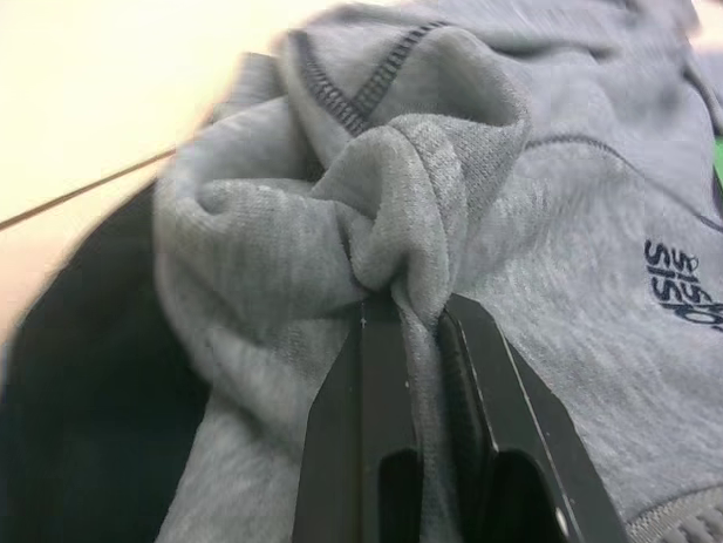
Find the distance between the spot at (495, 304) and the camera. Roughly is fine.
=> 4in
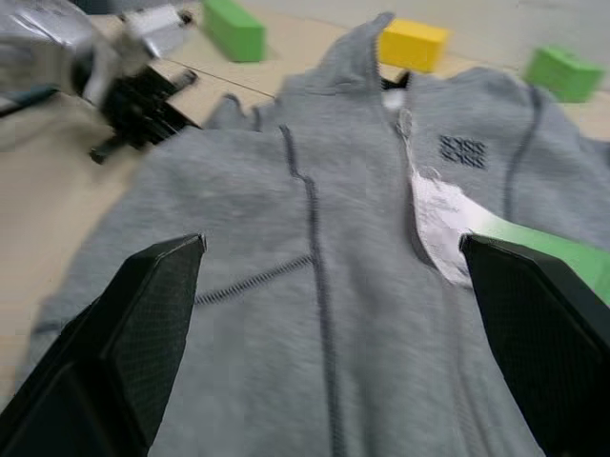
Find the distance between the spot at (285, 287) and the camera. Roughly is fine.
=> 8in
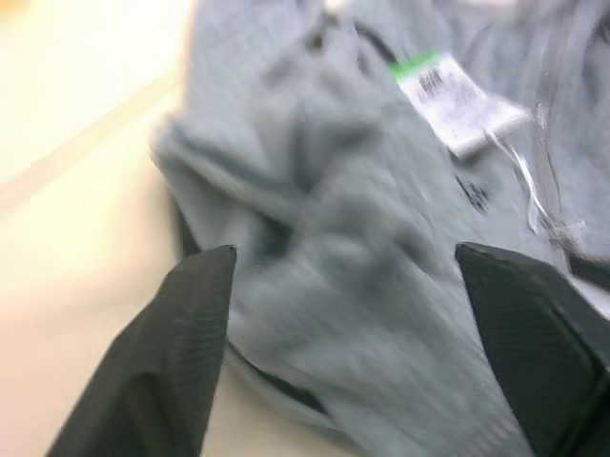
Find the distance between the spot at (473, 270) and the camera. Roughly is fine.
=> 4in
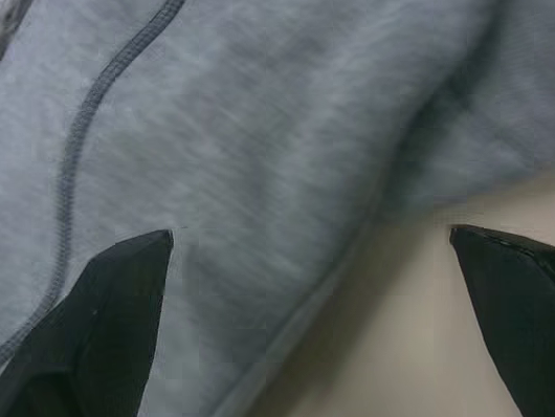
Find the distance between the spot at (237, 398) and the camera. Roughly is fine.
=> 4in
